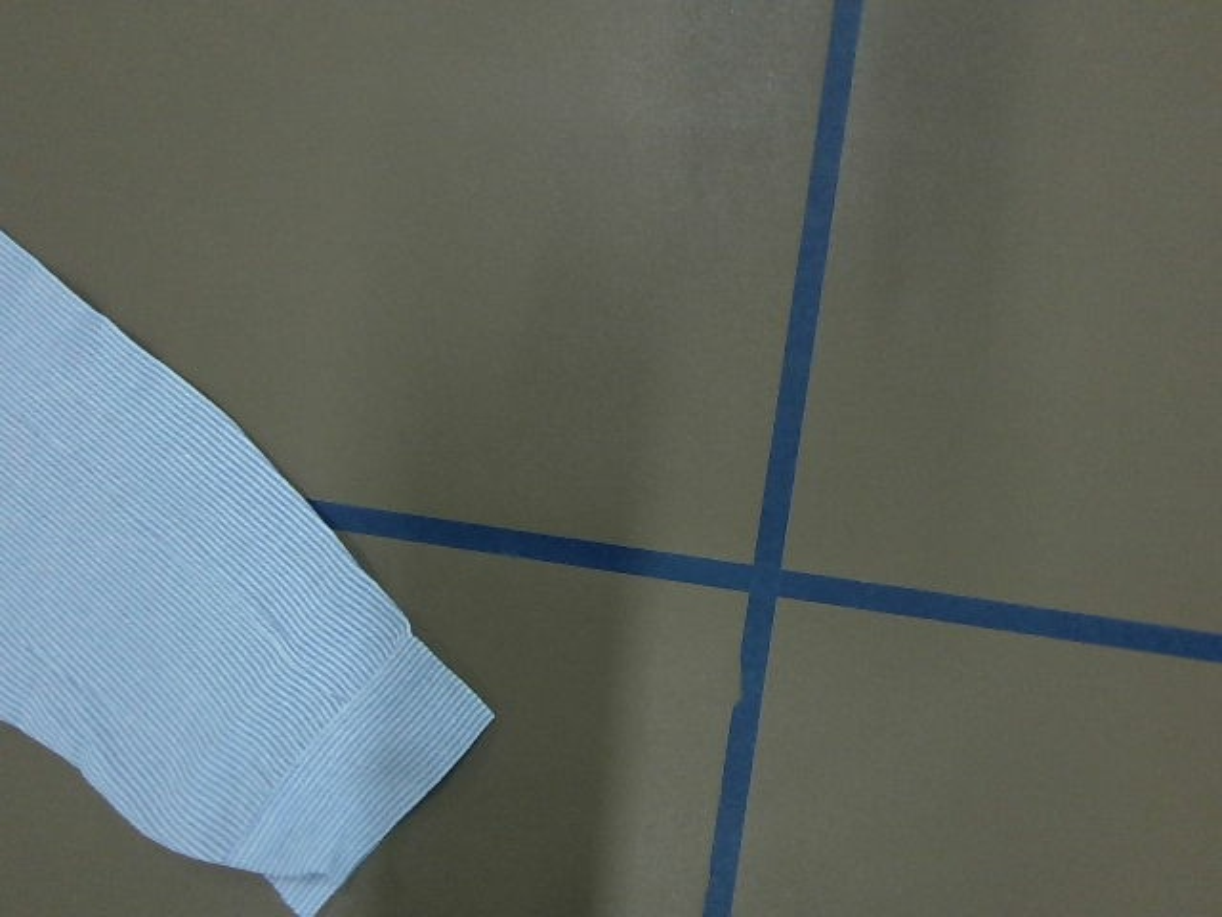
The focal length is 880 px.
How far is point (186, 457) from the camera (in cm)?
33.6
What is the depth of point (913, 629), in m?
0.313
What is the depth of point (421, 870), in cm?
33.1
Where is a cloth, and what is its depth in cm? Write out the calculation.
Position in the image: (201, 648)
Edge pixels: (32, 738), (263, 455)
Size in pixels = √((263 − 32)² + (738 − 455)²) = 365 px
Real size ≈ 14.4 cm
Distance = focal length × real size ÷ size in pixels = 880 × 14.4 ÷ 365 = 34.7 cm
